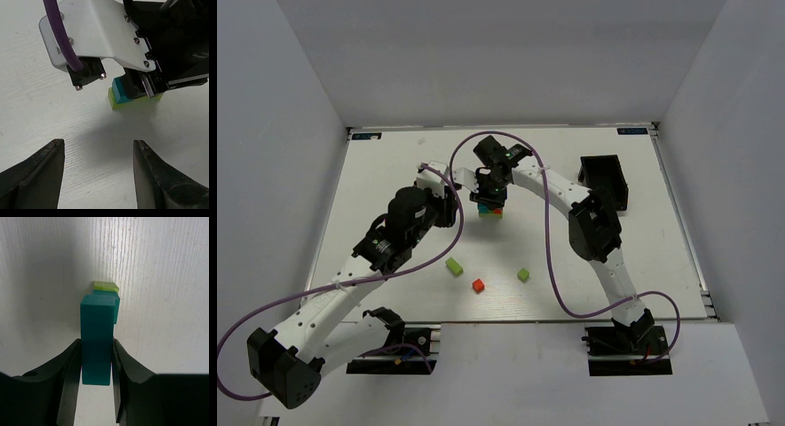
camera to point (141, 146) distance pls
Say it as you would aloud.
thirteen centimetres
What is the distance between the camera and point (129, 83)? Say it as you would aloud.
twenty-two centimetres
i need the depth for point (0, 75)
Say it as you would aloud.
forty centimetres
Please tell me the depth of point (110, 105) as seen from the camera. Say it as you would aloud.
forty centimetres
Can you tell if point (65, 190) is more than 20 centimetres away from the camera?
yes
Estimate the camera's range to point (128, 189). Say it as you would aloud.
thirty-five centimetres
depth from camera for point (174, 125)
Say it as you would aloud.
thirty-nine centimetres
